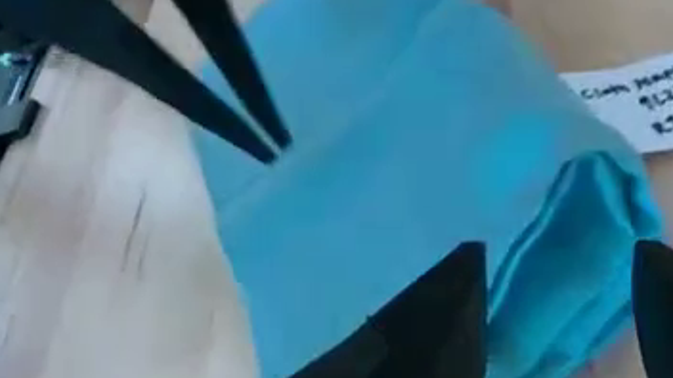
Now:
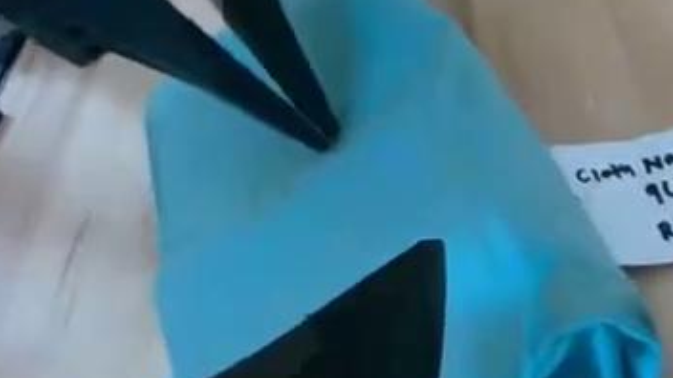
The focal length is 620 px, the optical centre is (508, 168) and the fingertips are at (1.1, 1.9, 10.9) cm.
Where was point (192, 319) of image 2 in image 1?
[266, 259]
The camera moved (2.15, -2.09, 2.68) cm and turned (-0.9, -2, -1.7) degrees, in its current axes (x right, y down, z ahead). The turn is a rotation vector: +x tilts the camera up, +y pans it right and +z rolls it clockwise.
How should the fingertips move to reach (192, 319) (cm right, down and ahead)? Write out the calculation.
Same point in image 1: (266, 259)
Lens distortion: small
With the camera's turn undone = (266, 259) rotated by (0.9, 2, 1.7) degrees = (289, 241)
Shift in x = 289 - 192 = 97 px
Pixels from centre = 289 - 508 = -219 px
Depth = (focal length * move right - pixels from centre * move ahead) / shift = (620 * 2.15 - (-219) * 2.68) / 97 = (1333 - (-586.92)) / 97 = 1919.92 / 97 = 19.8 cm
Right of the camera = (x - centre x) * depth / focal length = (192 - 508) * 19.8 / 620 = -10.1 cm
Down from the camera = (y - centre y) * depth / focal length = (319 - 168) * 19.8 / 620 = 4.8 cm
Offset = (right, down, depth) - fingertips = (-10.1, 4.8, 19.8) - (1.1, 1.9, 10.9) = (-11.2, 2.9, 8.9) cm
If I closed now, would that point be between the fingertips? no
